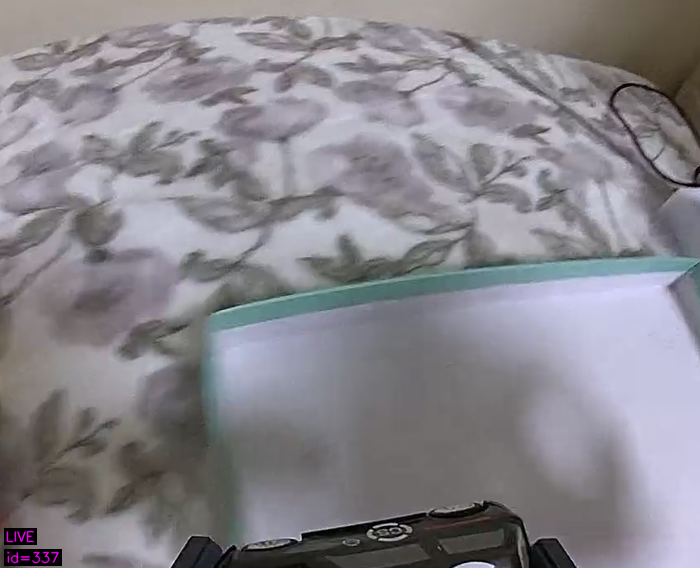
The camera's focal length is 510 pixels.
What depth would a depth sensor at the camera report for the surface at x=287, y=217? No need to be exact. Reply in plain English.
In this image, the depth of the surface at x=287, y=217 is roughly 274mm.
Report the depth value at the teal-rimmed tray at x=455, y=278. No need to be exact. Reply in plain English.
The teal-rimmed tray at x=455, y=278 has a depth from the camera of 232mm.
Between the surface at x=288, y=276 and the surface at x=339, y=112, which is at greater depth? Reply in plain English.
Comparing how far the surface at x=288, y=276 and the surface at x=339, y=112 are from the camera, the farther is the surface at x=339, y=112.
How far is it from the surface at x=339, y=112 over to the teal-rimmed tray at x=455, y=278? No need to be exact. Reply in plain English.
A straight line from the surface at x=339, y=112 to the teal-rimmed tray at x=455, y=278 would be 163mm long.
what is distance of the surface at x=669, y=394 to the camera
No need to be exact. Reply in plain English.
From the lens, the surface at x=669, y=394 is about 244mm away.
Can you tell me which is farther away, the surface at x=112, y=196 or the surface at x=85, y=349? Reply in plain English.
Of the surface at x=112, y=196 and the surface at x=85, y=349, the camera is farther from the surface at x=112, y=196.
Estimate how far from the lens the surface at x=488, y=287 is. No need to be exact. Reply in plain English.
From the lens, the surface at x=488, y=287 is about 243mm away.
